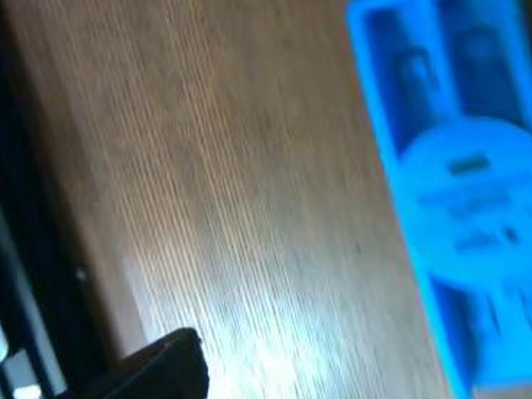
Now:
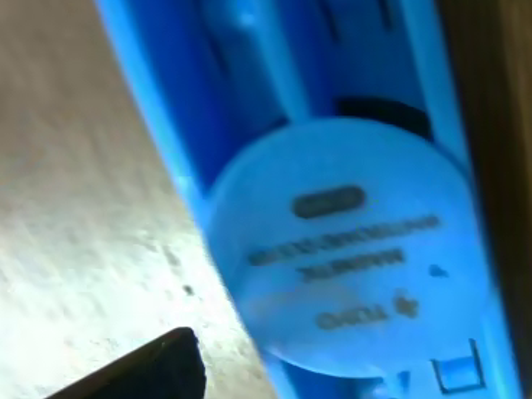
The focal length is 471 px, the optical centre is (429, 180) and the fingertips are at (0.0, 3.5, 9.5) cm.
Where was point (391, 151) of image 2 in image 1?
[504, 134]
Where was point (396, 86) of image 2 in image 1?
[505, 106]
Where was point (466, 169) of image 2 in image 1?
out of view
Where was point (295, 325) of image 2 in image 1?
[441, 243]
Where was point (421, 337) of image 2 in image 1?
[518, 256]
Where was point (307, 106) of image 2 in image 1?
[458, 109]
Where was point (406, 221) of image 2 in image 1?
[512, 178]
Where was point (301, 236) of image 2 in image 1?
[450, 184]
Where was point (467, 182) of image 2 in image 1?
out of view
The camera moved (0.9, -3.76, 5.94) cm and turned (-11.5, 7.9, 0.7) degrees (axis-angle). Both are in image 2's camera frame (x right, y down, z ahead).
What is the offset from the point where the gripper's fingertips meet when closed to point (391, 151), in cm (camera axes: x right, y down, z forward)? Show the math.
Same point in image 1: (504, 134)
Lens distortion: small
Without the rotation = (504, 134) rotated by (11.5, -7.9, -0.7) degrees = (439, 36)
Parallax in y = 36 - 151 = -115 px
Pixels from centre = 36 - 180 = -144 px
Depth = (focal length · move down - pixels from centre · move ahead) / parallax = (471 · (-3.76) - (-144) · 5.94) / (-115) = (-1770.96 - (-855.36)) / (-115) = -915.6 / (-115) = 8.0 cm
Right of the camera = (x - centre x) · depth / focal length = (391 - 429) · 8.0 / 471 = -0.6 cm
Down from the camera = (y - centre y) · depth / focal length = (151 - 180) · 8.0 / 471 = -0.5 cm
From the fingertips = (right, down, depth) - fingertips = (-0.6, -0.5, 8.0) - (0.0, 3.5, 9.5) = (-0.6, -4.0, -1.5) cm
Between the fingers? no
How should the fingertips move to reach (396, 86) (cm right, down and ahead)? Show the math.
Same point in image 1: (505, 106)
Lens distortion: small
Without the rotation = (505, 106) rotated by (11.5, -7.9, -0.7) degrees = (440, 6)
Parallax in y = 6 - 86 = -80 px
Pixels from centre = 6 - 180 = -174 px
Depth = (focal length · move down - pixels from centre · move ahead) / parallax = (471 · (-3.76) - (-174) · 5.94) / (-80) = (-1770.96 - (-1033.56)) / (-80) = -737.4 / (-80) = 9.2 cm
Right of the camera = (x - centre x) · depth / focal length = (396 - 429) · 9.2 / 471 = -0.6 cm
Down from the camera = (y - centre y) · depth / focal length = (86 - 180) · 9.2 / 471 = -1.8 cm
From the fingertips = (right, down, depth) - fingertips = (-0.6, -1.8, 9.2) - (0.0, 3.5, 9.5) = (-0.6, -5.3, -0.3) cm
Between the fingers? no
